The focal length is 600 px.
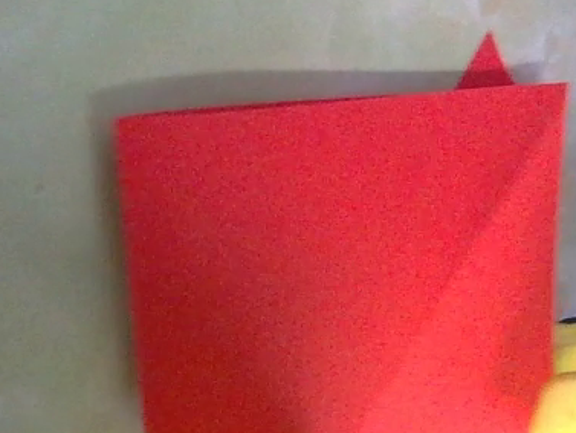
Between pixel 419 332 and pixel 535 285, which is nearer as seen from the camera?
pixel 419 332

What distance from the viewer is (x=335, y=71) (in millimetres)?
83

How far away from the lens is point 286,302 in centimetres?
7.8

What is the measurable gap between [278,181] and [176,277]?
0.017 meters

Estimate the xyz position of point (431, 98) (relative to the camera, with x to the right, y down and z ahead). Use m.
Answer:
(0.022, -0.018, 0.092)

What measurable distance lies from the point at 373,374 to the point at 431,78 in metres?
0.049

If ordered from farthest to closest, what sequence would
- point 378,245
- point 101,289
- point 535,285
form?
point 535,285
point 378,245
point 101,289

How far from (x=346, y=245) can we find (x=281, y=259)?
0.012 metres

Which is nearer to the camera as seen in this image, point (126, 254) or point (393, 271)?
point (126, 254)

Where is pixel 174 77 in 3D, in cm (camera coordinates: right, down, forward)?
(-1.2, -1.5, 6.6)

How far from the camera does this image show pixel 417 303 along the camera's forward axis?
97 millimetres

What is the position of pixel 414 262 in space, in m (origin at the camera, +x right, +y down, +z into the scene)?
(0.020, 0.007, 0.095)

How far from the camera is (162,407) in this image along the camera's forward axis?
6.9cm

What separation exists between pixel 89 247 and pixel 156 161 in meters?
0.011

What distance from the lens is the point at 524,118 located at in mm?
111

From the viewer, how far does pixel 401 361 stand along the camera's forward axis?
0.317 feet

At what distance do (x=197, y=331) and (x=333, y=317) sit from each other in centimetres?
2.2

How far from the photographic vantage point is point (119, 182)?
2.45 inches

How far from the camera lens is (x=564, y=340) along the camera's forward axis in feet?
0.461

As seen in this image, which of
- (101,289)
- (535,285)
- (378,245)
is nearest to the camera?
(101,289)

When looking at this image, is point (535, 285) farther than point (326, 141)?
Yes

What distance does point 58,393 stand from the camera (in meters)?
0.062
